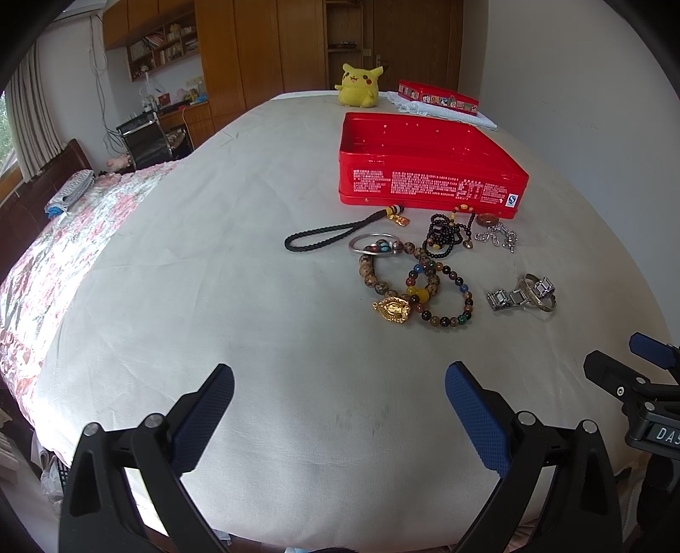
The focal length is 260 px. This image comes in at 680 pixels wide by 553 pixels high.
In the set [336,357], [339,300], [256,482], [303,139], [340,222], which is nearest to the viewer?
[256,482]

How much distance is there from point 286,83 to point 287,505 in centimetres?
248.5

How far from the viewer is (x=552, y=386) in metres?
0.151

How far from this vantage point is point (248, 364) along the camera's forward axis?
17.7 centimetres

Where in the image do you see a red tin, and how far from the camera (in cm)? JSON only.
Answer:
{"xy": [425, 170], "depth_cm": 26.3}

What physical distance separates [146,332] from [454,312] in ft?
0.914

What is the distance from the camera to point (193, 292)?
0.220 meters

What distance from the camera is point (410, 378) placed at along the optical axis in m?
0.169

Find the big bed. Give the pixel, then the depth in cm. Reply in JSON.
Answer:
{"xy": [213, 255], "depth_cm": 25.2}

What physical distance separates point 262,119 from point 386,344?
0.748 meters

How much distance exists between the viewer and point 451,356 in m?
0.178

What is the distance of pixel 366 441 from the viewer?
0.469 ft

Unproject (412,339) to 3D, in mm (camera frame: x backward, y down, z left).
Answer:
(-188, 37, -54)

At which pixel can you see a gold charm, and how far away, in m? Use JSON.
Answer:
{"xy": [393, 311], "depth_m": 0.198}

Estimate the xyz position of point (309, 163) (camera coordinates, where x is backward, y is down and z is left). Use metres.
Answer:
(-0.388, -0.205, 0.050)

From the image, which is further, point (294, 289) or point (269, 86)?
point (269, 86)

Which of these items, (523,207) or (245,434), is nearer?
(245,434)

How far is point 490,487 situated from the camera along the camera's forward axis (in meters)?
0.113

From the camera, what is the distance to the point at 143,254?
0.263 meters

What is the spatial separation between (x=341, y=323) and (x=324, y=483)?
0.117 meters
